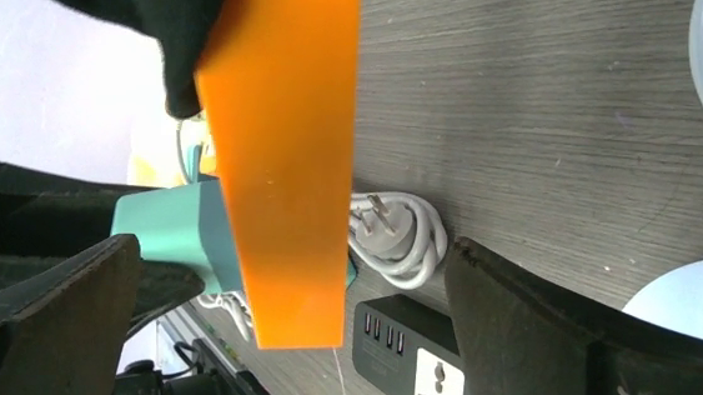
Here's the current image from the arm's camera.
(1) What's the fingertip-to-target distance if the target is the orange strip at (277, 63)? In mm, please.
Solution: It measures 62 mm.
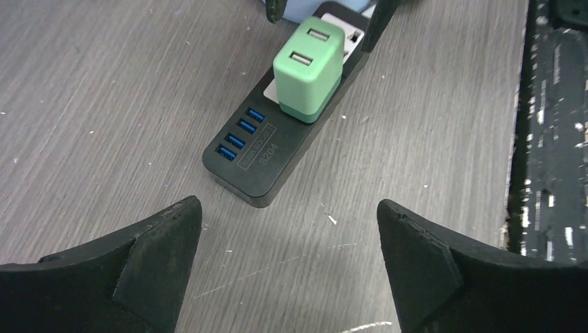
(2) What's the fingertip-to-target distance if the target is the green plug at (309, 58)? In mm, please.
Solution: It measures 75 mm.
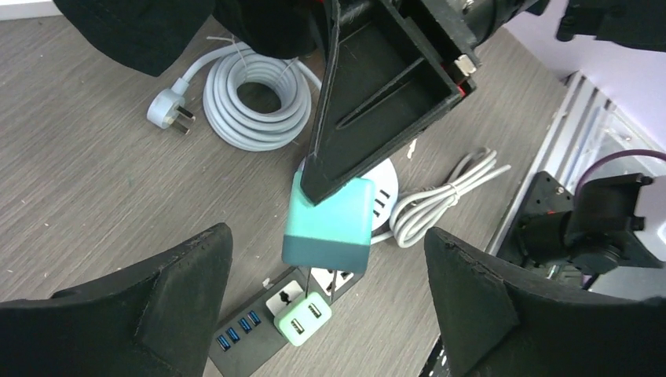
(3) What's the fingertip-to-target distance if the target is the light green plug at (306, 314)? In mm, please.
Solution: It measures 142 mm.
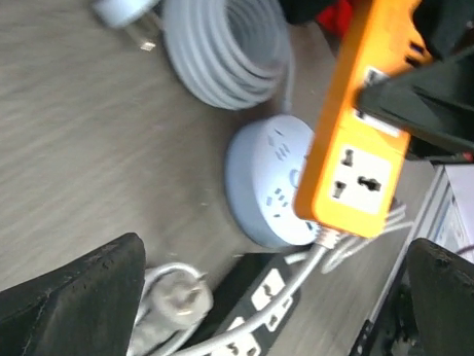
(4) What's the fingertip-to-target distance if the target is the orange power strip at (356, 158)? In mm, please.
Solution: It measures 125 mm.
